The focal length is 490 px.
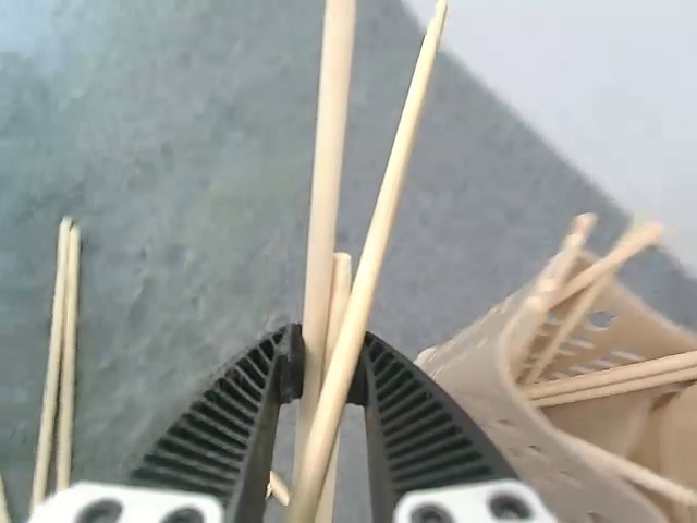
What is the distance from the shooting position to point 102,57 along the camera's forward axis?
1.302ft

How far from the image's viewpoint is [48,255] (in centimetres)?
32.2

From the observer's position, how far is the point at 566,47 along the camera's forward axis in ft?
1.315

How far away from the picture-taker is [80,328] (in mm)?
306

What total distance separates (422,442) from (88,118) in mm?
379

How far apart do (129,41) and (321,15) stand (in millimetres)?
178

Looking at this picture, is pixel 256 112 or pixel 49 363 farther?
pixel 256 112

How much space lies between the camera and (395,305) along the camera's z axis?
0.364 metres

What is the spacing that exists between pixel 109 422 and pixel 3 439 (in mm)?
55

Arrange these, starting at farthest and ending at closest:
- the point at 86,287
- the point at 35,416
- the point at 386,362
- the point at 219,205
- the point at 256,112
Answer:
the point at 256,112, the point at 219,205, the point at 86,287, the point at 35,416, the point at 386,362

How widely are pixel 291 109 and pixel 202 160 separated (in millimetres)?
92

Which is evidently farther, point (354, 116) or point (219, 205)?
point (354, 116)

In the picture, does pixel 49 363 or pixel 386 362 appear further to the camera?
pixel 49 363

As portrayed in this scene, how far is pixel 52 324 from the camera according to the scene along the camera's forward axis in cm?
30.2

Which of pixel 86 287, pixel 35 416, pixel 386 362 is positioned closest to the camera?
pixel 386 362

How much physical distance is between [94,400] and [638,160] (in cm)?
44.3

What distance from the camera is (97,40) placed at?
40.2 cm

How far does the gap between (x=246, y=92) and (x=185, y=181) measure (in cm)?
10.3

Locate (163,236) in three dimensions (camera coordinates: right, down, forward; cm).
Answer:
(-13.7, -1.8, 34.5)

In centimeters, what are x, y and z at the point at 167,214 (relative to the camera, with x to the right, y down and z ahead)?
(-13.7, -3.4, 35.3)

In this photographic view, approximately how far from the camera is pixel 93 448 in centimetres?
28.1

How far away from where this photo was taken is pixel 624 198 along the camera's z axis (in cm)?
44.3

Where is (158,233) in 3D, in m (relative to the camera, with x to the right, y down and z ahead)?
(-0.141, -0.020, 0.345)
